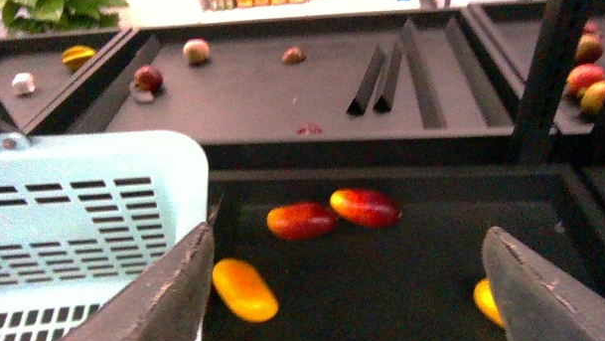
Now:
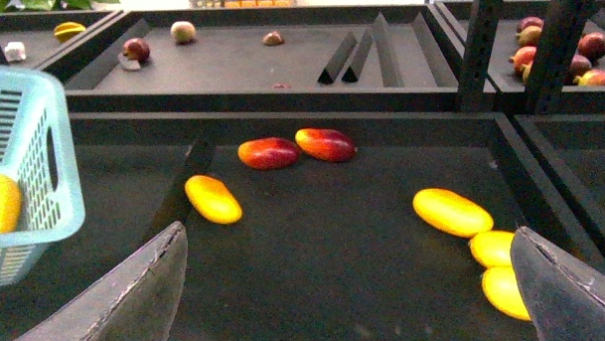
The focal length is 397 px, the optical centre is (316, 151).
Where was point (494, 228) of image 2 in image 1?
hidden
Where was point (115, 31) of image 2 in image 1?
[125, 54]
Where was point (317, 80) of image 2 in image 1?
[346, 110]
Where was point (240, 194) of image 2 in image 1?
[273, 278]
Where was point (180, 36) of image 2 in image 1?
[193, 56]
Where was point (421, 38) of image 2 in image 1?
[457, 50]
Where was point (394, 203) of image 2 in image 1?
[451, 287]
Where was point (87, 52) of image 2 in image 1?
[97, 82]
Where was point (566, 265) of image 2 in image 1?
on the gripper
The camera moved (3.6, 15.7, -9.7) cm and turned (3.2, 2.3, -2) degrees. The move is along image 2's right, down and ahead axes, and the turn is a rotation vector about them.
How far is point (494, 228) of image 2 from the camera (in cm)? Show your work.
Match in image 1: hidden, so can't triangulate
Depth by eye ≈ 64.2 cm
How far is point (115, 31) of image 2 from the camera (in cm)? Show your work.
Match in image 1: (125, 54)
Lens distortion: small
Without the rotation = (125, 54) rotated by (-3.2, -2.3, 2) degrees = (111, 69)
Disparity in y = 69 - 31 = 38 px
Pixels from centre = 69 - 151 = -82 px
Depth = (focal length · move down - pixels from centre · move ahead) / disparity = (397 · 15.7 - (-82) · (-9.7)) / 38 = (6232.9 - 795.4) / 38 = 5437.5 / 38 = 143.1 cm
